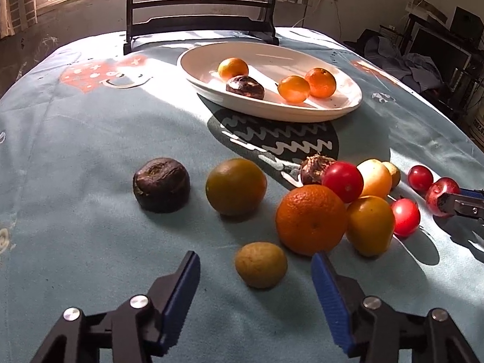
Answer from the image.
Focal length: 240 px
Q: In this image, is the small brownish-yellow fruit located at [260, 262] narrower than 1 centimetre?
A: No.
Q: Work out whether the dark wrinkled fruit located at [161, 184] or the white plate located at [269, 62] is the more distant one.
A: The white plate.
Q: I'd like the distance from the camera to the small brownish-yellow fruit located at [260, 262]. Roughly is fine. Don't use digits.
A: Twelve centimetres.
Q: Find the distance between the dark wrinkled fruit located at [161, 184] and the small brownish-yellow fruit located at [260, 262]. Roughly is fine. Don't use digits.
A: Eight centimetres.
